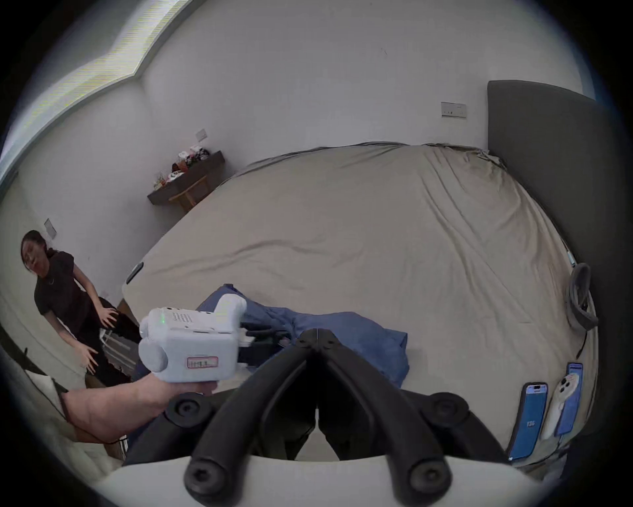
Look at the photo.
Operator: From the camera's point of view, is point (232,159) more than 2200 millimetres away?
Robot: nope
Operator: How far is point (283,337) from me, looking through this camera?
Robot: about 291 millimetres
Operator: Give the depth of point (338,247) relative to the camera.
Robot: about 489 millimetres
